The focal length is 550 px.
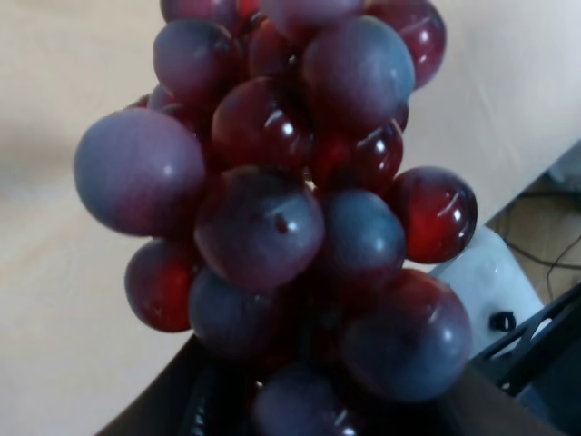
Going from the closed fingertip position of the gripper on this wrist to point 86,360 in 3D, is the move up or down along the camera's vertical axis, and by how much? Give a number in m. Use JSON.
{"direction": "down", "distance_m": 0.050}

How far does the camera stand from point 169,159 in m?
0.09

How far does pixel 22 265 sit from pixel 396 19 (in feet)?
0.86

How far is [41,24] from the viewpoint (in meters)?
0.29

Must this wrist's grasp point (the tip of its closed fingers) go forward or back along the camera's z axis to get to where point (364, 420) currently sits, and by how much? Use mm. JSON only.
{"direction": "back", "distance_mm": 35}

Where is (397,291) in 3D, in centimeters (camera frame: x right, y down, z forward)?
(1.5, 1.1, 8.2)

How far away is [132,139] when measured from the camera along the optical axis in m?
0.08

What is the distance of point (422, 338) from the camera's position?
0.249 ft

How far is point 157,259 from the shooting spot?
0.10 meters

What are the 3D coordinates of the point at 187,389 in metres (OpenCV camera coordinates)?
(-0.016, 0.026, 0.085)

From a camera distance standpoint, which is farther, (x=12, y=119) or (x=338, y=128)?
(x=12, y=119)

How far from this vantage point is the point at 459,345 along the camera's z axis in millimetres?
77

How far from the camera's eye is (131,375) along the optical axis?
31.8cm

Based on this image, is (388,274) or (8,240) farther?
(8,240)

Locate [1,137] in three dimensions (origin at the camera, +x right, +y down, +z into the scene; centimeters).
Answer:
(-15.1, -4.2, 29.0)

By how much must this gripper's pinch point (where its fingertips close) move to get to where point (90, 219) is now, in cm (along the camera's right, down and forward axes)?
(-11.5, -2.8, 18.7)

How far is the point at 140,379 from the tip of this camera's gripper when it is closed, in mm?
229

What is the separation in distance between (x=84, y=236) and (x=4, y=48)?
105 mm

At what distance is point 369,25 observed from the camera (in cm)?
8.8

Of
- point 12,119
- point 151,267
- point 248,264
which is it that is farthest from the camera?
point 12,119

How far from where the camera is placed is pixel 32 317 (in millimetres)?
299

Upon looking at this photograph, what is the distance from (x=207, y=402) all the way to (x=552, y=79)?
41.0 cm

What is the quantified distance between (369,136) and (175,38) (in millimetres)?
44

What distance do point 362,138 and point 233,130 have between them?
0.074 feet

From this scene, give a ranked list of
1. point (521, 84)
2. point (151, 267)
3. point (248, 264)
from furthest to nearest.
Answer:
point (521, 84)
point (151, 267)
point (248, 264)

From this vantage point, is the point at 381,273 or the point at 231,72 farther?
the point at 231,72

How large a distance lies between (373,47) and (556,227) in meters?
1.18
